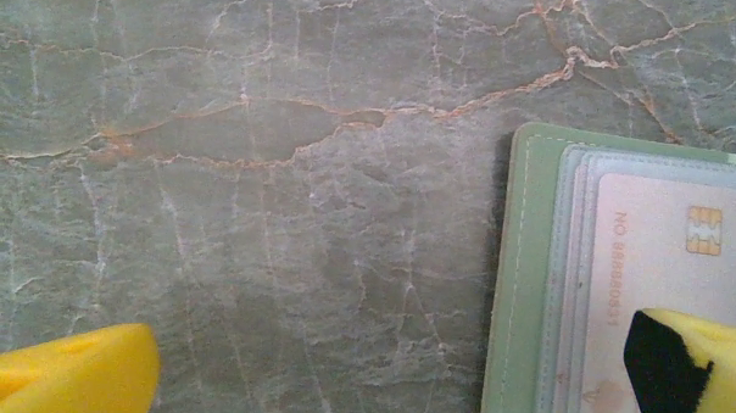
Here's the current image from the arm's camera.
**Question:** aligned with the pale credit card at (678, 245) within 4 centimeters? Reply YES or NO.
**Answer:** NO

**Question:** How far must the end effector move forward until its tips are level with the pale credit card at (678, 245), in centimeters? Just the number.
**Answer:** 2.6

